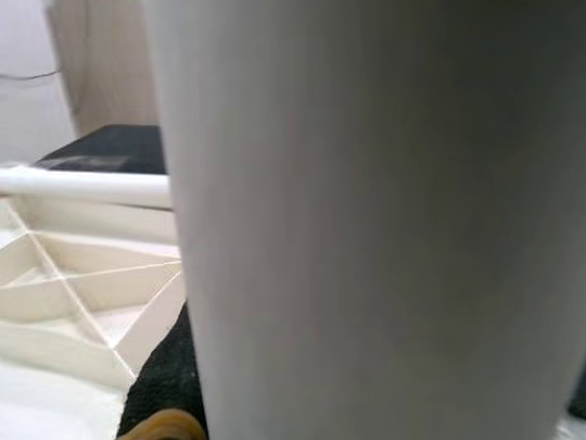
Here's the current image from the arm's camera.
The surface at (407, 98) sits 1.7 inches from the camera.
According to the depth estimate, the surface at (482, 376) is 2.1 inches from the camera.
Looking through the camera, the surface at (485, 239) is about 1.8 inches away.
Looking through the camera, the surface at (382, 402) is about 2.3 inches away.
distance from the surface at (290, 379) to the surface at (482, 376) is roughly 1.0 inches
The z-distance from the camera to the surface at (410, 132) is 1.7 inches.
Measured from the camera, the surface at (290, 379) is 2.4 inches away.
